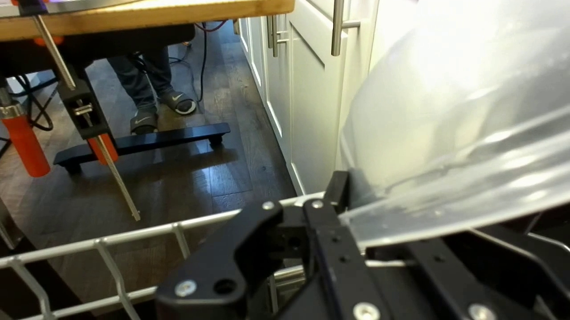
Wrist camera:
Query: What's the depth of the spot at column 200, row 261 in this frame? I need it in meters.
Result: 0.095
Query: Please tell me whether the spot at column 207, row 248 or the spot at column 175, row 73 is farther from the camera.
Result: spot at column 175, row 73
Query: How far does the spot at column 543, row 259 lie from the point of view of this shot? I need it in meters.
Result: 0.096
Query: Distance of the spot at column 187, row 51 from the lens? I need it in meters.
Result: 2.255
